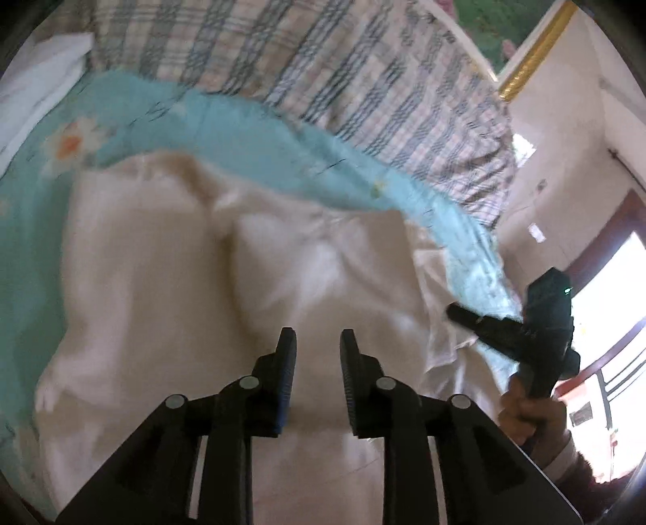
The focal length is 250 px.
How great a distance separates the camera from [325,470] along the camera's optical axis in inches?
5.88

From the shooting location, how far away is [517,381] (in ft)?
0.637

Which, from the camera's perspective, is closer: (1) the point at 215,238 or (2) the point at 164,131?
(1) the point at 215,238

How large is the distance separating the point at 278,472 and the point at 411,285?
25.2cm

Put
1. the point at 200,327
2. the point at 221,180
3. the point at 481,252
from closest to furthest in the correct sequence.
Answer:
1. the point at 200,327
2. the point at 221,180
3. the point at 481,252

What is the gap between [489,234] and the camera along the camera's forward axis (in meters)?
0.770

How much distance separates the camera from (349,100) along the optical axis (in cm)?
36.8

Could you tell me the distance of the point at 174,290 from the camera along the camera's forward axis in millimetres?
158

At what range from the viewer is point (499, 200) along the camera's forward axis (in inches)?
29.38

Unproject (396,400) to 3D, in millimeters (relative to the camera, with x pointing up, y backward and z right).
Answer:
(-42, -69, 25)

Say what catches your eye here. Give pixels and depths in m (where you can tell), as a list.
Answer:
- plaid blanket [323, 69]: 0.312 m
- bright window [606, 307]
- teal flowered bedsheet [170, 117]: 0.248 m
- large cream-white garment [170, 283]: 0.158 m

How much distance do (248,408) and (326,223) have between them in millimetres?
231

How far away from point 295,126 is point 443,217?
0.433 meters

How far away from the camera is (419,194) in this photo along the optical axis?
0.537 metres

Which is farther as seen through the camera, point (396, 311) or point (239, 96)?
point (239, 96)

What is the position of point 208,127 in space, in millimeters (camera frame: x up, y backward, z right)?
(200, -283, -152)

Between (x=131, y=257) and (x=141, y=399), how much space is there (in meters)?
0.101

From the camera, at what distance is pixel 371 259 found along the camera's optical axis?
0.283 meters
